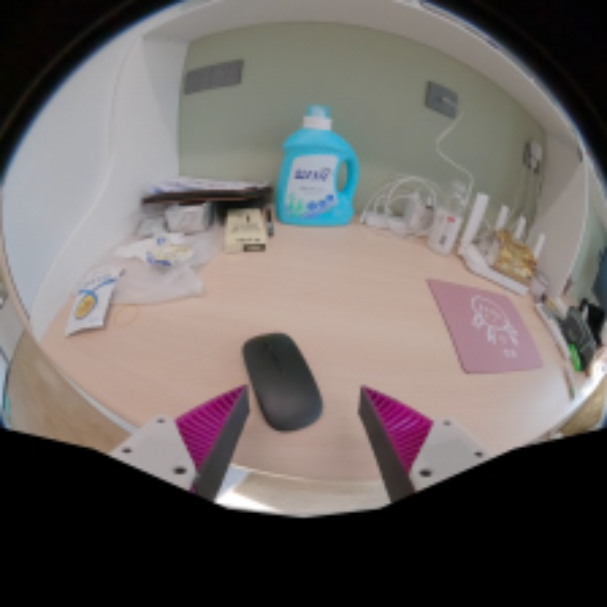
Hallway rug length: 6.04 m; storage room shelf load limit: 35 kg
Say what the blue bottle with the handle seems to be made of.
It seems to be made of plastic.

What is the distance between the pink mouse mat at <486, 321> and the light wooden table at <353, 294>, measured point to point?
~25.8 centimetres

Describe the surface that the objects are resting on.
A light wood-look desktop

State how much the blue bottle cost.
Can't tell from the photo

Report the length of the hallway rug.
6.04 m

